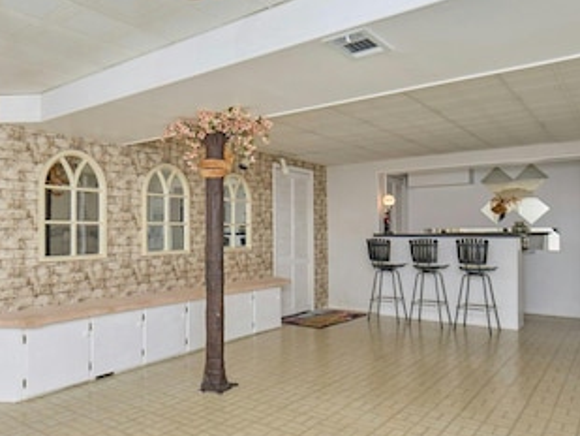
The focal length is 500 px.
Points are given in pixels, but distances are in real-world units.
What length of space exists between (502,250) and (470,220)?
2665mm

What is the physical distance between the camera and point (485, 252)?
7646 millimetres

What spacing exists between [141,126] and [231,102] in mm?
1219

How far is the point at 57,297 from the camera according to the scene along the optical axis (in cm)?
500

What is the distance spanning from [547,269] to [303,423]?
23.4 feet

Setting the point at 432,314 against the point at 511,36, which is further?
the point at 432,314

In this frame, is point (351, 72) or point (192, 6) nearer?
point (192, 6)

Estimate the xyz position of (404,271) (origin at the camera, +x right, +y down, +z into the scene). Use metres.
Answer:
(1.88, 0.92, 8.88)

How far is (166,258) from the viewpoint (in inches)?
250

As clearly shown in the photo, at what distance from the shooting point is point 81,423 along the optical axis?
145 inches

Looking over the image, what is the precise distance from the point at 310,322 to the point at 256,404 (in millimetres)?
3836

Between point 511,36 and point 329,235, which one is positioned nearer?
point 511,36

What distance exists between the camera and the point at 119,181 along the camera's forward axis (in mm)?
5768

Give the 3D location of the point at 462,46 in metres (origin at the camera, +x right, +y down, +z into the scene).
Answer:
(0.95, -0.97, 3.04)

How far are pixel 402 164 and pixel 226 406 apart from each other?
6.04 meters

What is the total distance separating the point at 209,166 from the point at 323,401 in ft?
7.71

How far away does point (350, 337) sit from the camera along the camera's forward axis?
23.3 ft

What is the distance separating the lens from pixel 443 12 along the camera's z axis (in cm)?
259

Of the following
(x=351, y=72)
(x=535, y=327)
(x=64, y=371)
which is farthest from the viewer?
(x=535, y=327)

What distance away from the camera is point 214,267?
485 centimetres

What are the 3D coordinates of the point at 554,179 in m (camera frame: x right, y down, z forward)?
(4.54, -0.66, 9.55)

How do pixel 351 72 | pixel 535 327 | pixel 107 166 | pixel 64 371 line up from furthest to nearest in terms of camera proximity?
pixel 535 327 → pixel 107 166 → pixel 64 371 → pixel 351 72

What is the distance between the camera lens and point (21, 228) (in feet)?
15.4
